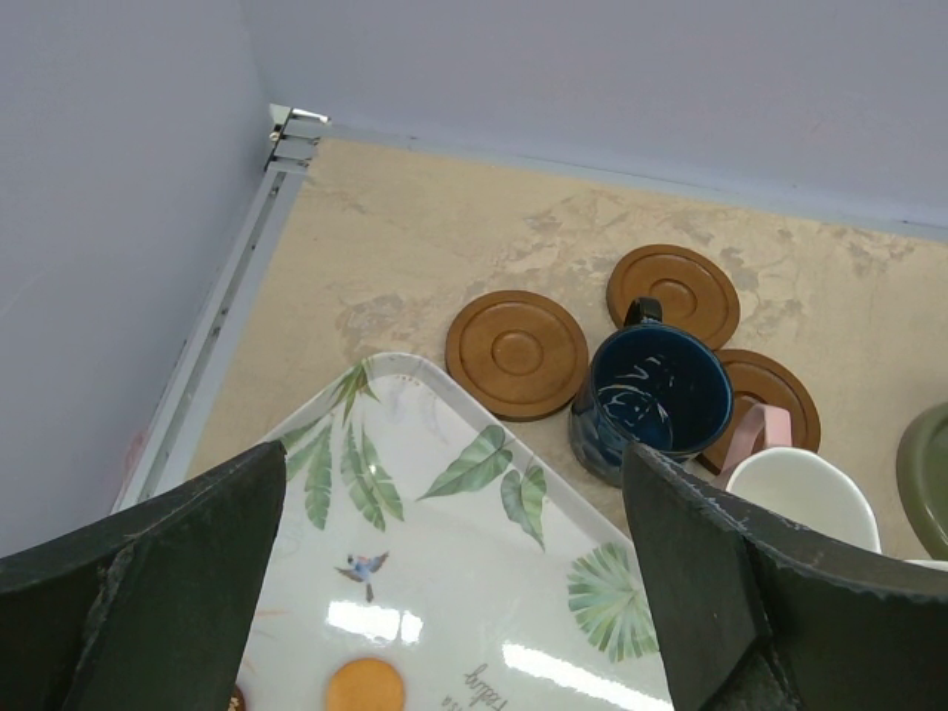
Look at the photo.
Relative to the jaws, the side-to-side position of the orange round biscuit at <366, 685> is 5.9 centimeters to the left.
Relative to the jaws, the side-to-side position of the leaf-patterned tray at <436, 554> is 2.2 centimeters to the left.
Relative to the jaws, the side-to-side position of the navy cup at <656, 391> is 13.1 centimeters to the right.
In this image, the depth of the leaf-patterned tray at <436, 554> is roughly 37.1 centimeters.
The gripper's remaining advance to be level with the navy cup at <656, 391> is 17.3 centimeters.
